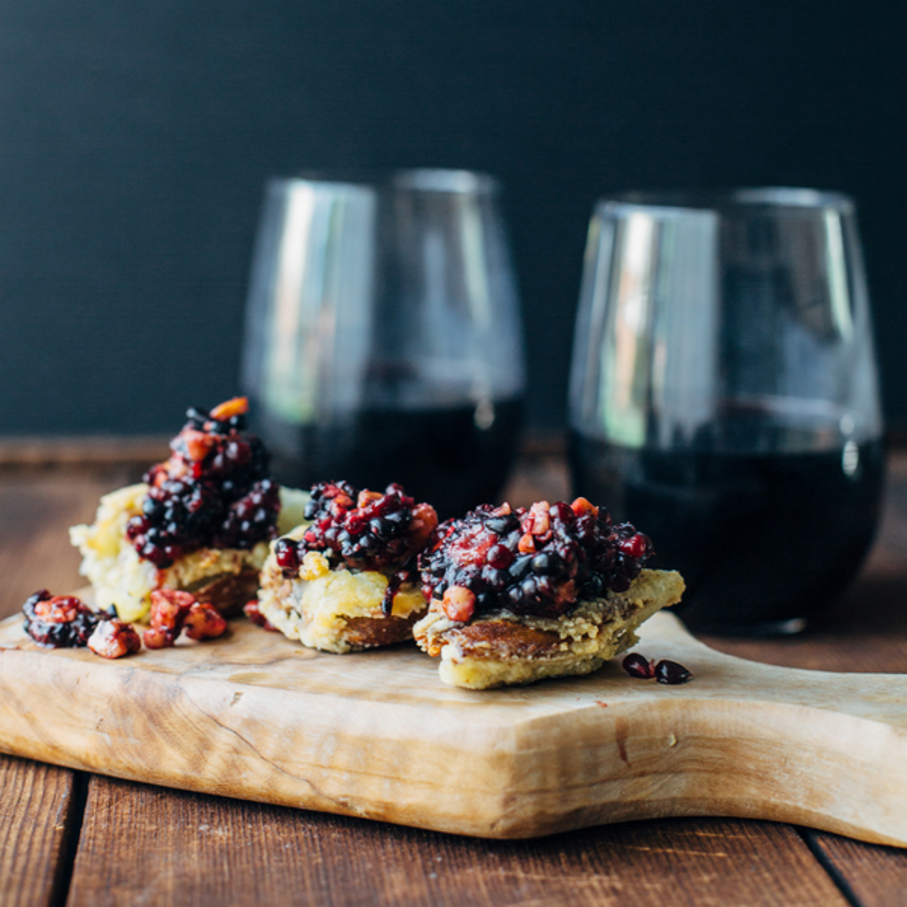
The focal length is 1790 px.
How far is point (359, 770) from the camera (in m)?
0.382
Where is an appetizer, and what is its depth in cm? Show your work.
Location: (537, 594)
Edge pixels: (413, 628), (676, 573)
Apparent size = √((676 − 413)² + (628 − 573)²) = 269 px
Actual size ≈ 5.8 cm
Depth = focal length × actual size ÷ apparent size = 1790 × 5.8 ÷ 269 = 38.6 cm
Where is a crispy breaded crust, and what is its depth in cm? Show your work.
Location: (543, 637)
Edge pixels: (428, 652), (679, 597)
Apparent size = √((679 − 428)² + (652 − 597)²) = 257 px
Actual size ≈ 5.6 cm
Depth = focal length × actual size ÷ apparent size = 1790 × 5.6 ÷ 257 = 39.0 cm
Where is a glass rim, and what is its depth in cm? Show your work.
Location: (726, 201)
Edge pixels: (596, 201), (853, 201)
Apparent size = 853 − 596 = 257 px
Actual size ≈ 7.2 cm
Depth = focal length × actual size ÷ apparent size = 1790 × 7.2 ÷ 257 = 50.1 cm
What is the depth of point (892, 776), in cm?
37.6
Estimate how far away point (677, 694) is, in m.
0.390
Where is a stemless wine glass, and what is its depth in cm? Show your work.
Location: (730, 395)
Edge pixels: (700, 195), (770, 631)
Apparent size = √((770 − 700)² + (631 − 195)²) = 442 px
Actual size ≈ 11.9 cm
Depth = focal length × actual size ÷ apparent size = 1790 × 11.9 ÷ 442 = 48.2 cm
